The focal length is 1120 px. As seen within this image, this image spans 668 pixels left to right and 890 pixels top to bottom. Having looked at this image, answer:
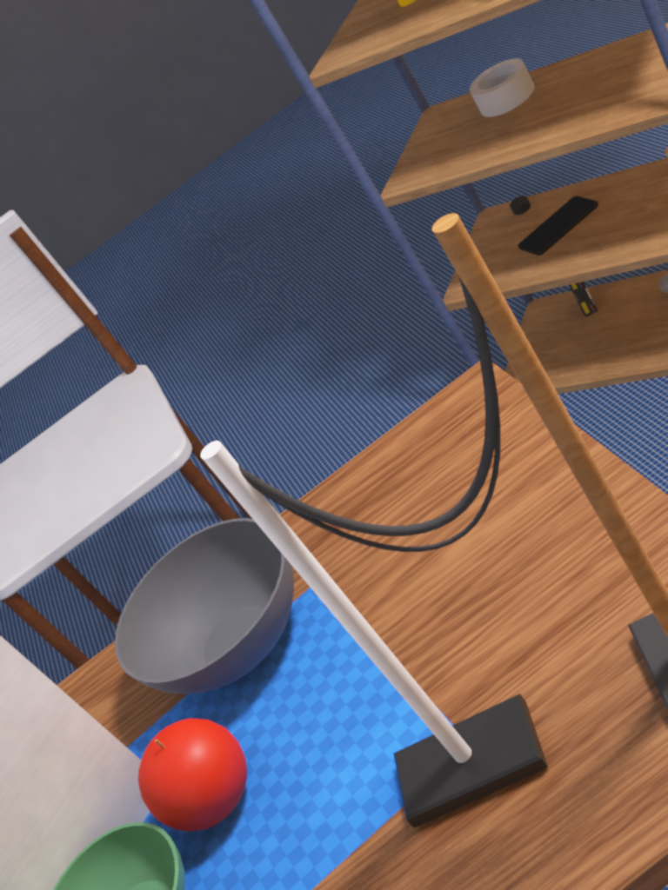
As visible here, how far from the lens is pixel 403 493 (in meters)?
1.046

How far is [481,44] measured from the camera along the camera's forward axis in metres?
3.761

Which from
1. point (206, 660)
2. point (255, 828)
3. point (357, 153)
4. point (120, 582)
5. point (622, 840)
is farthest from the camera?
point (357, 153)

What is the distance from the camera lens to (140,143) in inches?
165.91

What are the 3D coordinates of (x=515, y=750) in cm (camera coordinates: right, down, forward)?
(12.3, 20.7, 76.2)

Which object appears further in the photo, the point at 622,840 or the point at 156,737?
the point at 156,737

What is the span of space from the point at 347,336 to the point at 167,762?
2.087m

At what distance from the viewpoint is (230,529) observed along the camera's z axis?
104.5cm

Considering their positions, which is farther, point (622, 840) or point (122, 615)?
point (122, 615)

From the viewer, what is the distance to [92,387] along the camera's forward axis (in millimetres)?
3444

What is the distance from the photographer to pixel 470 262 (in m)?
0.557

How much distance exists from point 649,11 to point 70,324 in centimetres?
118.2

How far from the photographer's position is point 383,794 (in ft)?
2.668

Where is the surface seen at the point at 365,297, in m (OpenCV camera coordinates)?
(0.083, -0.387, 2.951)

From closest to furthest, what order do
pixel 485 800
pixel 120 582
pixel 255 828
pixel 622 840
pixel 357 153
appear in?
pixel 622 840 → pixel 485 800 → pixel 255 828 → pixel 120 582 → pixel 357 153

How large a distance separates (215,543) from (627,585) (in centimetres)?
39.9

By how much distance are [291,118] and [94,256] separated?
911mm

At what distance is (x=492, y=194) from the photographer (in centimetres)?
298.9

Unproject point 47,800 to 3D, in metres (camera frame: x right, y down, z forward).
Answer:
(-0.218, 0.271, 0.855)

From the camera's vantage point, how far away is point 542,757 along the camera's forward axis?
754 millimetres

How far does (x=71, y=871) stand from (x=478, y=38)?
136.76 inches

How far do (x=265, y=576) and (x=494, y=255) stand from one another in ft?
4.383
